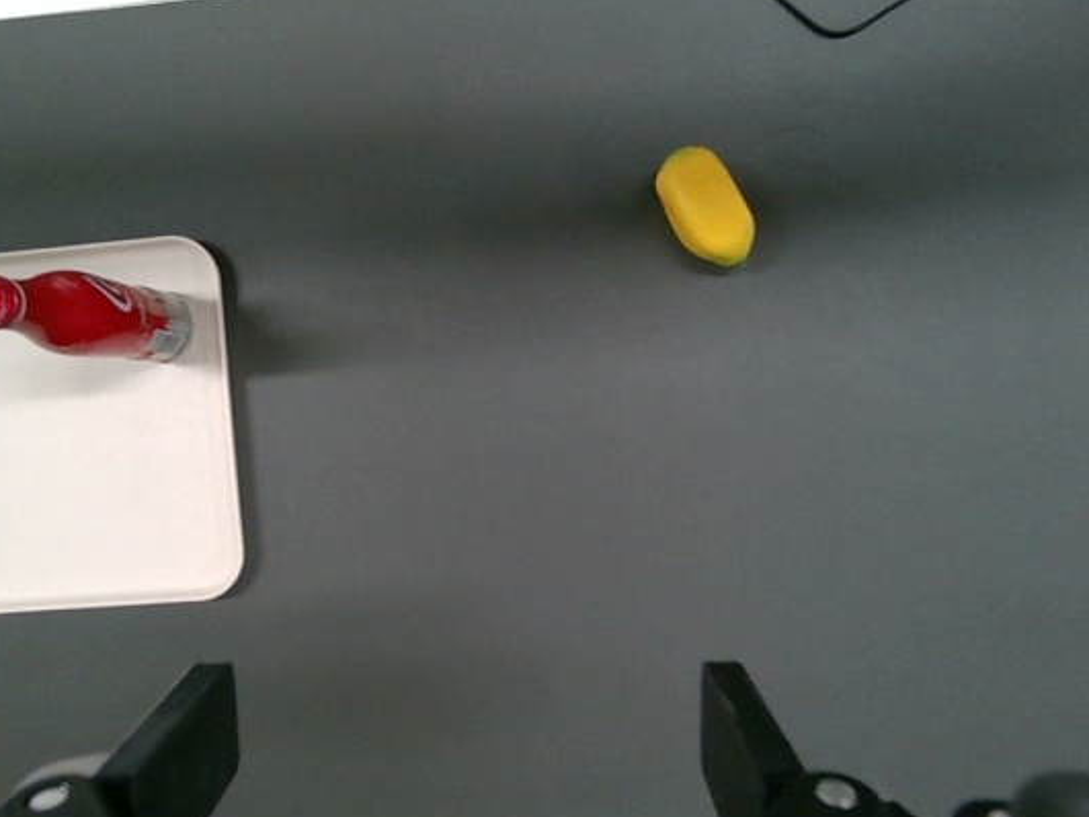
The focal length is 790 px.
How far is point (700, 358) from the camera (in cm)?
56.3
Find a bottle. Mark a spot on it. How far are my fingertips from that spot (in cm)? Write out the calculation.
Where the fingertips would meet: at (460, 677), depth ≈ 15.5 cm
Bottle: at (70, 313), depth ≈ 45.3 cm
Ahead = object depth − fingertip depth = 45.3 − 15.5 = 29.8 cm
Right of the fingertips ≈ -24.4 cm
Down from the fingertips ≈ -10.6 cm
Total distance = √(ahead² + right² + down²) = √(29.8² + (-24.4)² + (-10.6)²) = 39.9 cm
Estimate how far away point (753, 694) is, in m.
0.12
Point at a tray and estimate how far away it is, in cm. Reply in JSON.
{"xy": [29, 508], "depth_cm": 59.1}
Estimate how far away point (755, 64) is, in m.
0.56
